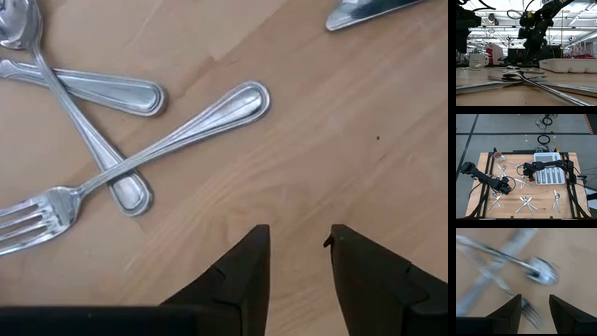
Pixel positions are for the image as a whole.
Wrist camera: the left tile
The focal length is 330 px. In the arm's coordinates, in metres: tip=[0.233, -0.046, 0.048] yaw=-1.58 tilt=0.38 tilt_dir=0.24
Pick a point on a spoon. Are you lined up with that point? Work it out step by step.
Spoon: at (53, 86)
Where the gripper would land: (298, 223)
Error right in the image ≈ -0.142 m
Error up in the image ≈ 0.079 m
Image right, in the arm's axes = (cos(yaw), sin(yaw)) = (cos(-1.58), sin(-1.58)) = (-0.009, -1.000)
Image up, in the arm's axes = (-sin(yaw), cos(yaw)) = (1.000, -0.009)
Move = error right × image right + error up × image up = -0.142 × (-0.009, -1.000) + 0.079 × (1.000, -0.009) = (0.080, 0.141) m
Goal = tip + move = (0.233, -0.046) + (0.080, 0.141) = (0.313, 0.095) m
Length of the move = √(0.080² + 0.141²) = 0.162 m
Lined up (within 0.02 m)? 0.162 ≥ 0.02, so no
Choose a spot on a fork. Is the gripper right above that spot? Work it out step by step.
Fork: at (94, 181)
Where the gripper would land: (298, 223)
Error right in the image ≈ -0.116 m
Error up in the image ≈ 0.023 m
Image right, in the arm's axes = (cos(yaw), sin(yaw)) = (cos(-1.58), sin(-1.58)) = (-0.009, -1.000)
Image up, in the arm's axes = (-sin(yaw), cos(yaw)) = (1.000, -0.009)
Move = error right × image right + error up × image up = -0.116 × (-0.009, -1.000) + 0.023 × (1.000, -0.009) = (0.024, 0.116) m
Goal = tip + move = (0.233, -0.046) + (0.024, 0.116) = (0.257, 0.070) m
Length of the move = √(0.024² + 0.116²) = 0.118 m
Lined up (within 0.02 m)? 0.118 ≥ 0.02, so no
